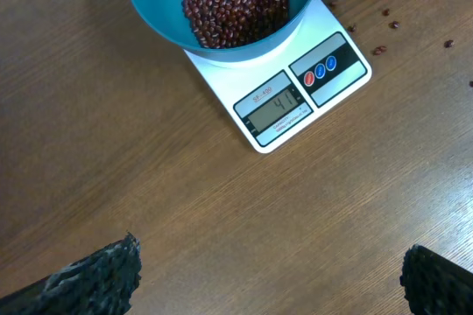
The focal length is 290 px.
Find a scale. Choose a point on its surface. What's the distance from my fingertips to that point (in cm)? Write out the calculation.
Where the fingertips would meet: pixel (273, 258), depth ≈ 9.5 cm
Scale: pixel (278, 88), depth ≈ 30.3 cm
Forward = object depth − fingertip depth = 30.3 − 9.5 = 20.8 cm
Right of the fingertips ≈ 0.4 cm
Down from the fingertips ≈ -10.8 cm
Distance = √(forward² + right² + down²) = √(20.8² + 0.4² + (-10.8)²) = 23.4 cm
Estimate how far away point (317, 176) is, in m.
0.314
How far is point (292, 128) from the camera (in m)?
0.304
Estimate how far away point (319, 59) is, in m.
0.304
